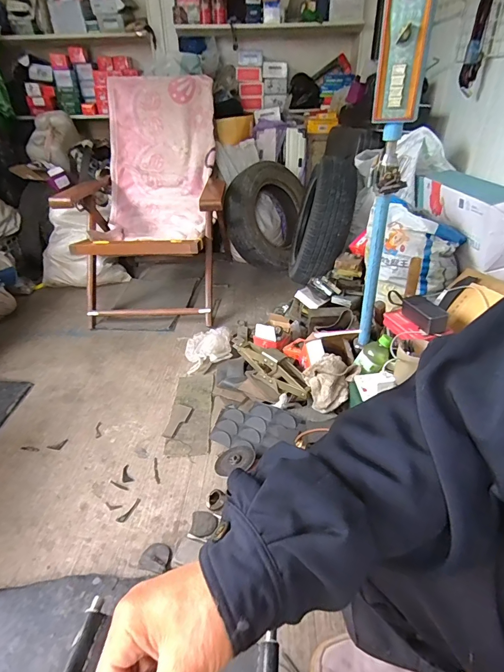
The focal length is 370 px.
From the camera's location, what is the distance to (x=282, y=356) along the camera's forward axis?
996 mm

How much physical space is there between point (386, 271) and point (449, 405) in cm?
94.1

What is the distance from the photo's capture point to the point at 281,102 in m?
1.938

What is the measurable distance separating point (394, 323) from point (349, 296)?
37.6 centimetres

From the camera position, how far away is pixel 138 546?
0.737m

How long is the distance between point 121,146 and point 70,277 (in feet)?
1.927

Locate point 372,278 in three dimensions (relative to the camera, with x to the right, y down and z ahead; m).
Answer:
(0.327, -0.155, 0.999)

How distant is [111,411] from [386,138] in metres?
0.990

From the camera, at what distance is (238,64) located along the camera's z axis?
1.788 meters

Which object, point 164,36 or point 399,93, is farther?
point 164,36

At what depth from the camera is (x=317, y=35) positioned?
5.614 feet

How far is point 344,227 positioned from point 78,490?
3.941 feet

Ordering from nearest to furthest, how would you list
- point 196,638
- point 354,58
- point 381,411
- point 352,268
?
point 196,638, point 381,411, point 352,268, point 354,58

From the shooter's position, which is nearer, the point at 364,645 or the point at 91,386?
the point at 364,645

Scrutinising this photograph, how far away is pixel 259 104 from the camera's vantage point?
6.468 feet

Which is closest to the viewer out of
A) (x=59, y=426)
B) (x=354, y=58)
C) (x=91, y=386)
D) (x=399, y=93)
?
(x=399, y=93)

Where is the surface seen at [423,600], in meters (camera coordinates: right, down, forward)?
(0.149, 0.230, 0.320)

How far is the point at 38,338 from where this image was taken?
137.6 cm

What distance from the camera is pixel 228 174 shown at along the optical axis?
1729mm

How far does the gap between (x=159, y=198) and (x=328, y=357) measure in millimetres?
1058

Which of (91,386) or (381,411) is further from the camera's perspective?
(91,386)

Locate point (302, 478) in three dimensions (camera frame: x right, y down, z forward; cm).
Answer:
(3.7, 10.5, 27.1)

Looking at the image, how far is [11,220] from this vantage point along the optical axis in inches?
61.04
